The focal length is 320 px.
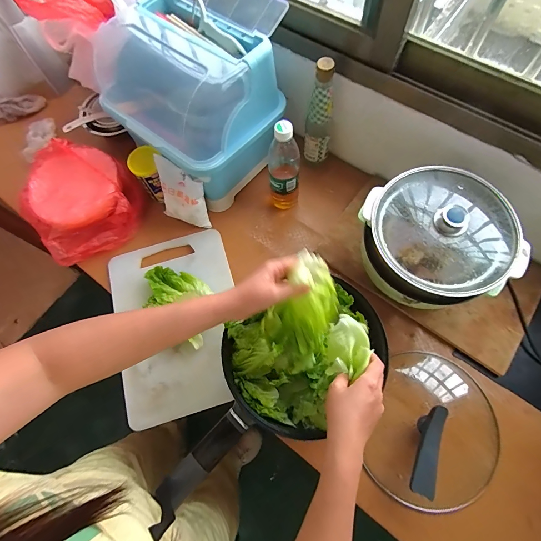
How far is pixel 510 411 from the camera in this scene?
60.0 cm

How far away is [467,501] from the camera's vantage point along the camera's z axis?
547mm

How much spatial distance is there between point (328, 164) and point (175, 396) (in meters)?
0.639

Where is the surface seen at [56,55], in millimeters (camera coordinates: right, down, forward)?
(-608, -613, 906)

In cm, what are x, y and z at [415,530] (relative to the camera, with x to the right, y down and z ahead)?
(25.2, 45.1, 55.1)

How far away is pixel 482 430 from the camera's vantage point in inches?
23.32

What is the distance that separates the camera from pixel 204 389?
24.65 inches

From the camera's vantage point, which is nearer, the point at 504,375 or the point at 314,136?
the point at 504,375

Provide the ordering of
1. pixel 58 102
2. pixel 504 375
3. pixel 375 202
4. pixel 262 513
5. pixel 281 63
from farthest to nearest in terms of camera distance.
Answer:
pixel 262 513 → pixel 58 102 → pixel 281 63 → pixel 504 375 → pixel 375 202

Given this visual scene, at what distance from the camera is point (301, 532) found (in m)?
0.356

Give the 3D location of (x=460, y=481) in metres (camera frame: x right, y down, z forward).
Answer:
(0.333, 0.371, 0.559)

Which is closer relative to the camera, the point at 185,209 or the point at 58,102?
the point at 185,209

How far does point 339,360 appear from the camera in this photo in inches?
18.16

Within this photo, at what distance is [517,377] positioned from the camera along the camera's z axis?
61.8 centimetres

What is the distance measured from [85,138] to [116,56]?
239 mm

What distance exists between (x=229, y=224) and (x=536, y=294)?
2.249 ft

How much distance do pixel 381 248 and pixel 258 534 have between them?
1142 millimetres

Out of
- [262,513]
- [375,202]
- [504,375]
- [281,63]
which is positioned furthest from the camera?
[262,513]

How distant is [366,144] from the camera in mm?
730

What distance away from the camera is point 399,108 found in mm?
635

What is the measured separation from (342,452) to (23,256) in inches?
87.87

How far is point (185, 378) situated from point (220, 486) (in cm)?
44.1

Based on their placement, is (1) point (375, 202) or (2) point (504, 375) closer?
(1) point (375, 202)
